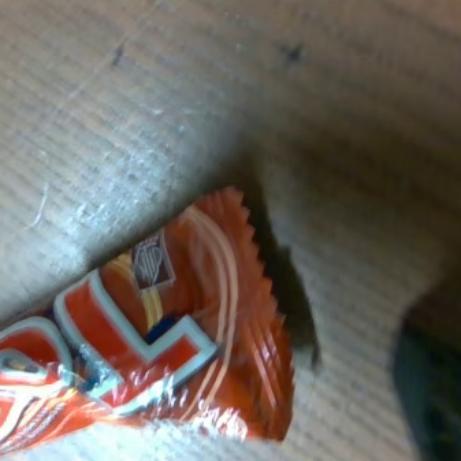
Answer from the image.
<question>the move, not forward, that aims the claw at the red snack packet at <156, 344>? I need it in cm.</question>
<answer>left 0.4 centimeters; up 0.9 centimeters</answer>
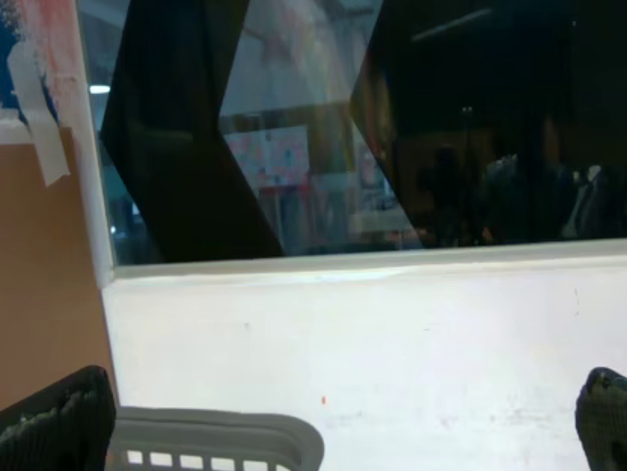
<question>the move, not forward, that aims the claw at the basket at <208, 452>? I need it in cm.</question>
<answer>left 12.6 centimeters; down 33.1 centimeters</answer>
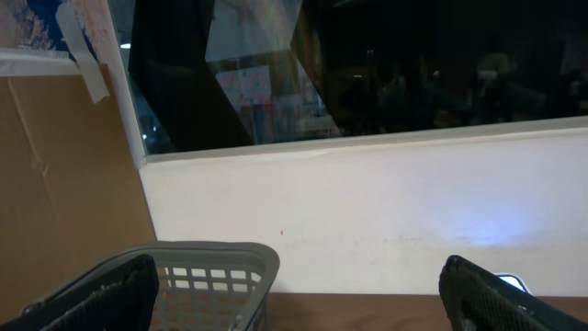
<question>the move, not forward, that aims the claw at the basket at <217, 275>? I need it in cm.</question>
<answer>left 12.3 centimeters; down 28.6 centimeters</answer>
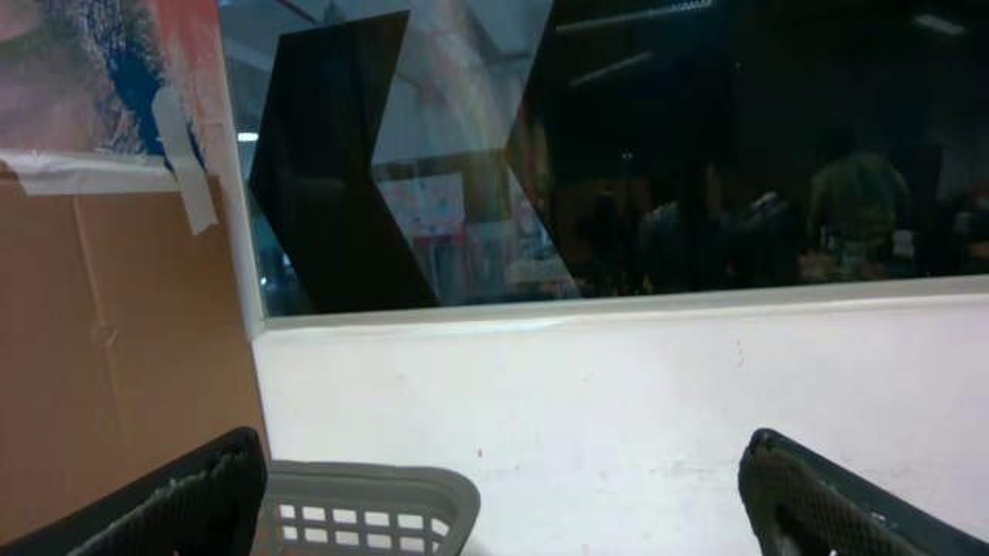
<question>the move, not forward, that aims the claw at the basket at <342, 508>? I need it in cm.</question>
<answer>left 14.7 centimeters; down 33.0 centimeters</answer>
